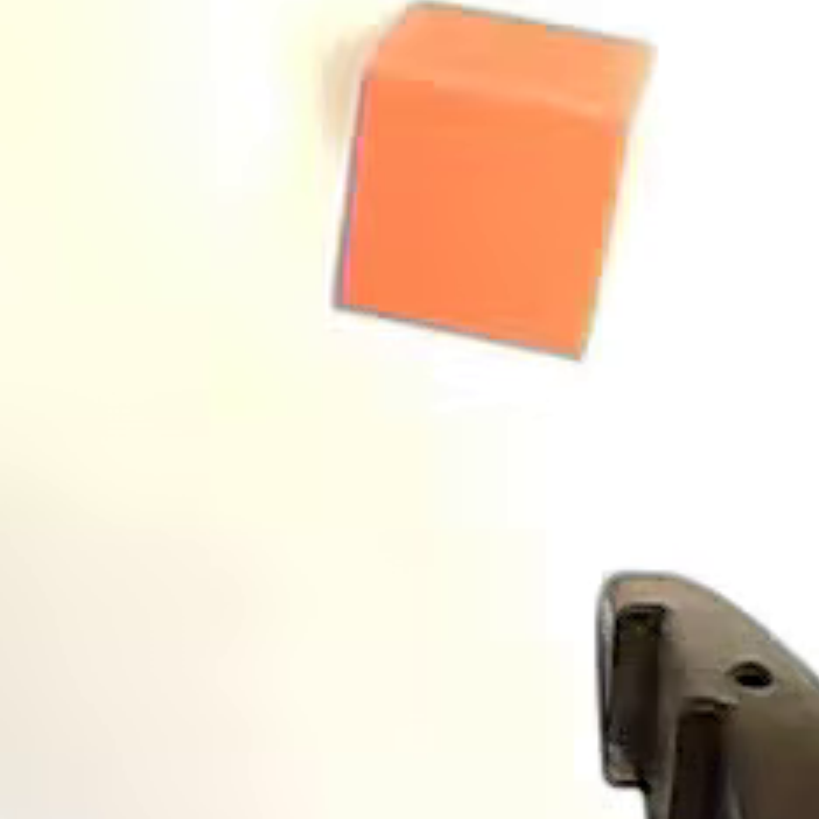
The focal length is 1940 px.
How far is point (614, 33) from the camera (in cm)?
16.7
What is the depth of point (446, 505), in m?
0.184
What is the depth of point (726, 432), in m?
0.175
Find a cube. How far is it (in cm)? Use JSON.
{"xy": [495, 117], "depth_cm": 14.9}
